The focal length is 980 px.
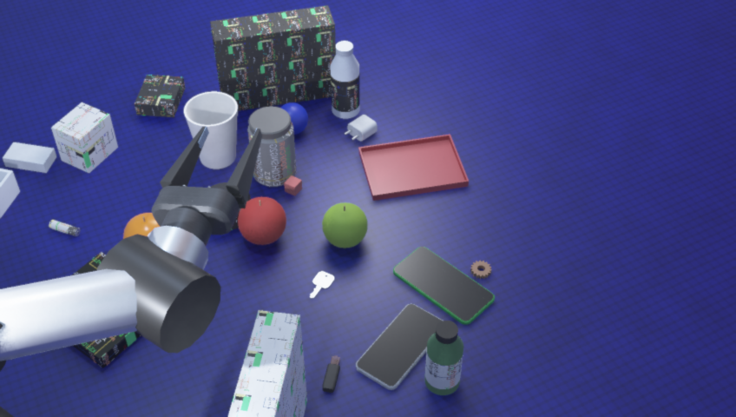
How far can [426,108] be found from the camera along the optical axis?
1.806m

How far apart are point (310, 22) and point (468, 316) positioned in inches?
23.89

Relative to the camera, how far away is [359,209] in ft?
5.067

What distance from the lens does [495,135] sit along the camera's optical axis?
175.2 cm

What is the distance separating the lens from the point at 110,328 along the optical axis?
3.526ft

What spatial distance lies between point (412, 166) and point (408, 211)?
10.6 centimetres

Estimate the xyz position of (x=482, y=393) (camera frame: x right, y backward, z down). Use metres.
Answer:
(0.161, -1.376, 0.261)

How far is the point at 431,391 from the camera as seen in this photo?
1.377 meters

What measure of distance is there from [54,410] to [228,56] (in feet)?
2.221

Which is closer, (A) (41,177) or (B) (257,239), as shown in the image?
(B) (257,239)

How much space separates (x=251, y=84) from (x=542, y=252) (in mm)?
607

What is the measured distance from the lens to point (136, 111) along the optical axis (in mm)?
1787

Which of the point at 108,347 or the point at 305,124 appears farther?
the point at 305,124

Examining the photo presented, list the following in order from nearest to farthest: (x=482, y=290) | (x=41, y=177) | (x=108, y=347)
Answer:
(x=108, y=347), (x=482, y=290), (x=41, y=177)

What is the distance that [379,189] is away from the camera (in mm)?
1654

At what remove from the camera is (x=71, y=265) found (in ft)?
5.061

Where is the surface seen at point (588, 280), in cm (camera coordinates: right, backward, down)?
(34.4, -151.9, 11.1)
